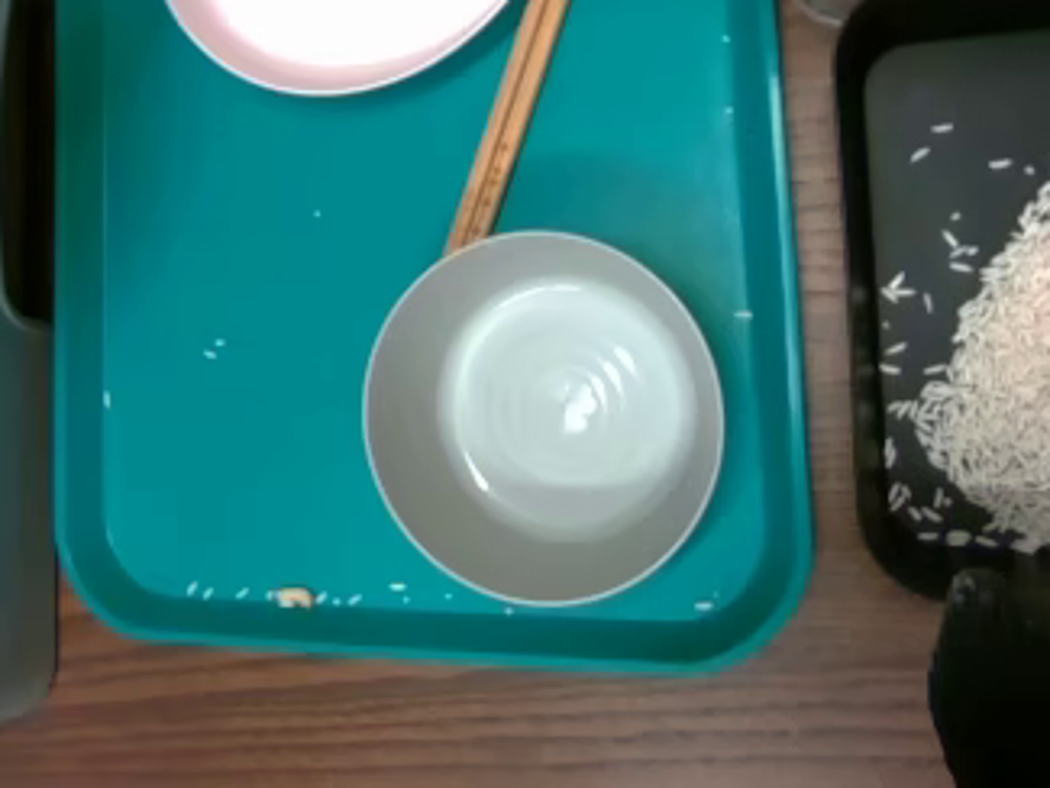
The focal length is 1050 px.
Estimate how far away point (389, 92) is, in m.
0.421
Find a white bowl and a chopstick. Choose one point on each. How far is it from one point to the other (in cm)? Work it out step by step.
White bowl: at (541, 379), depth ≈ 38.2 cm
Chopstick: at (547, 8), depth ≈ 39.7 cm
Gap in the image plane ≈ 13.9 cm
Depth gap = 39.7 − 38.2 = 1.5 cm
Distance = √(gap in the image plane² + depth gap²) = √(13.9² + 1.5²) = 14.0 cm
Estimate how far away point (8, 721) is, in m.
0.462
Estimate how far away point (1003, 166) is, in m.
0.339
